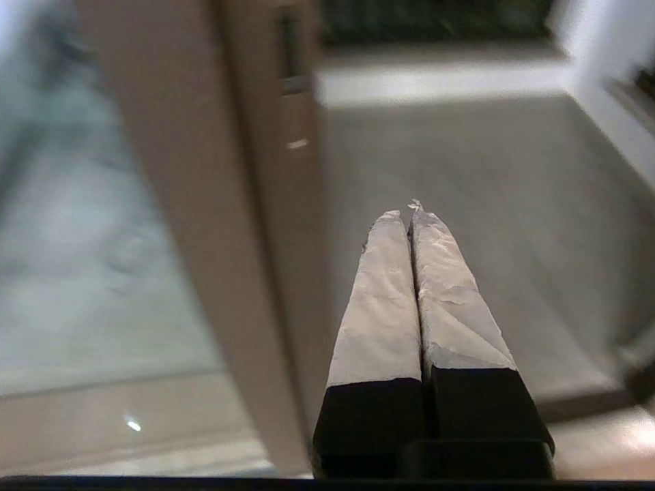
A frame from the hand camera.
Measured from the camera, the closer of the slot handle at [289, 48] and point [503, 231] is the slot handle at [289, 48].
The camera is separated from point [334, 78] by 2.07 metres.
Seen from the camera, the stile at [250, 205] lies at a depth of 0.41 metres.
The distance between the lens and point [477, 183] is 1.89 metres.
Along the camera's viewing axis, point [361, 209] is 1.81 metres out.
